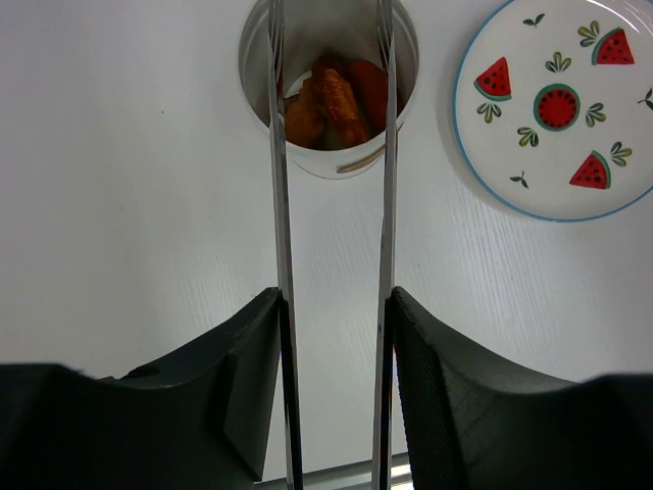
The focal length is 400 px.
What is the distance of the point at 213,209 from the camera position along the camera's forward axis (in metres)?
0.381

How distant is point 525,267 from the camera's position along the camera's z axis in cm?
37.3

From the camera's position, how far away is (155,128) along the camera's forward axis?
0.377m

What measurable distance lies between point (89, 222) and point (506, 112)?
1.335 ft

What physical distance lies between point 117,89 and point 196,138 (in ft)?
0.291

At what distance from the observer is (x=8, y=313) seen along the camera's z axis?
1.305 ft

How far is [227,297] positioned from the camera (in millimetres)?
388

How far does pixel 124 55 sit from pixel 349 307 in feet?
1.049

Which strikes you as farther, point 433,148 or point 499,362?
point 433,148

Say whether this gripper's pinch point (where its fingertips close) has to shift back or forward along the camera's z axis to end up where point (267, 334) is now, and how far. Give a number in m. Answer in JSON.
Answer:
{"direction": "back", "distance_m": 0.031}

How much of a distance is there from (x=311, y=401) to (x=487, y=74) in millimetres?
347

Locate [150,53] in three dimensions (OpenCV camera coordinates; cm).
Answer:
(-17.0, -18.0, 37.1)

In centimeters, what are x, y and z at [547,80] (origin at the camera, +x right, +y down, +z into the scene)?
(19.2, -14.7, 35.1)

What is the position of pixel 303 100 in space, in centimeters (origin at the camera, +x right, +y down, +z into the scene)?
(-2.2, -11.6, 31.7)

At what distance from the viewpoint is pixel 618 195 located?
355 millimetres

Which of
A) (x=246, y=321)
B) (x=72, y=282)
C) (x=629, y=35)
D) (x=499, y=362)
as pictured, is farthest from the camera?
(x=72, y=282)

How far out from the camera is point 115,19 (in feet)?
1.213

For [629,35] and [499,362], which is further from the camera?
[629,35]

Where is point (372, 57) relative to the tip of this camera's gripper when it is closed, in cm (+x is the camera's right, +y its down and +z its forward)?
(3.0, -16.0, 14.7)

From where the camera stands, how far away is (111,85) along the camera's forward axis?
37.5 cm

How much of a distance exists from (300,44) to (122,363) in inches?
13.48

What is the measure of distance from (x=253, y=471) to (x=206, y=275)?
0.996ft

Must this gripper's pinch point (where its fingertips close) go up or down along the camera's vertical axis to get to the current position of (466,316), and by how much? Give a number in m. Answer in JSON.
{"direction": "down", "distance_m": 0.049}

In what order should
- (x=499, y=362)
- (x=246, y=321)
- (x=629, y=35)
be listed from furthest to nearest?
(x=629, y=35) > (x=246, y=321) > (x=499, y=362)

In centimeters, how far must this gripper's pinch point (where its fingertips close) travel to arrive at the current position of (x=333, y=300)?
23.7

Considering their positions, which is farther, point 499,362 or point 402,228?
point 402,228

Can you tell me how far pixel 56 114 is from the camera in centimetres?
37.9
